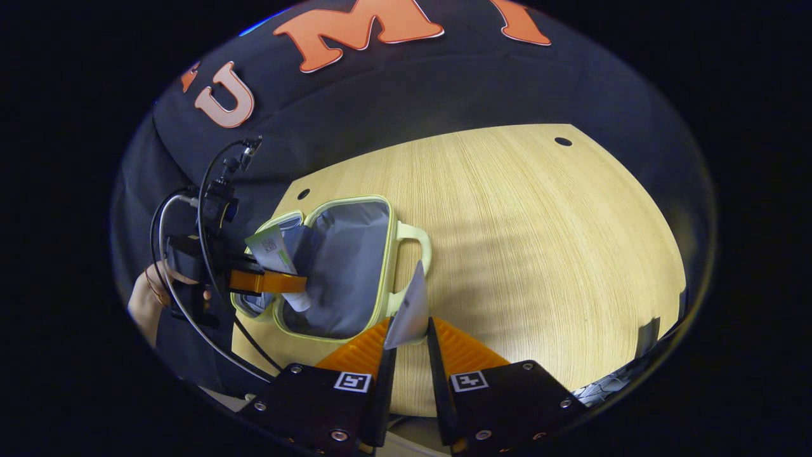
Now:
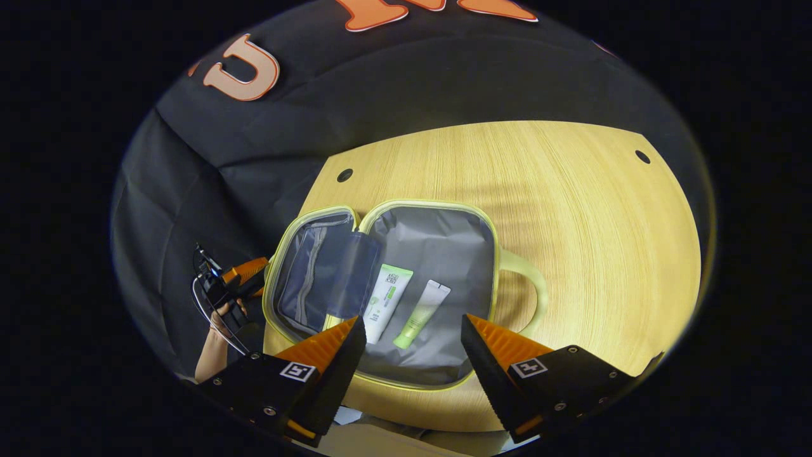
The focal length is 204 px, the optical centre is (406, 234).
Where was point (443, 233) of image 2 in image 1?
[365, 223]
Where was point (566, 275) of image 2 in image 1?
[473, 243]
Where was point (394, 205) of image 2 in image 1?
[330, 205]
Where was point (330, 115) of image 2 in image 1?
[291, 144]
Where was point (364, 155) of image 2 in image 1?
[319, 177]
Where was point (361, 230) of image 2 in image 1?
[305, 223]
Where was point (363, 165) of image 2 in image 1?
[317, 185]
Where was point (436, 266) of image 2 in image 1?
[359, 248]
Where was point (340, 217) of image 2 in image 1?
[294, 221]
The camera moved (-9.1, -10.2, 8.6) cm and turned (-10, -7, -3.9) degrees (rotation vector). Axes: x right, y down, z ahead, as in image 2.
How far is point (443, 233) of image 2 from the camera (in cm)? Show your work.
Same point in image 1: (365, 223)
Lens distortion: small
Without the rotation = (365, 223) rotated by (10, 7, 3.9) degrees = (392, 185)
Disparity in x = 392 - 443 = -51 px
Pixels from centre = 392 - 406 = -14 px
Depth = (focal length * move right - pixels from centre * move ahead) / disparity = (204 * (-9.1) - (-14) * 8.6) / (-51) = (-1856.4 - (-120.4)) / (-51) = -1736 / (-51) = 34.0 cm
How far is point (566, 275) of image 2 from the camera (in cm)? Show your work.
Same point in image 1: (473, 243)
Lens distortion: too large to triangulate
Estimated depth ≈ 24.0 cm
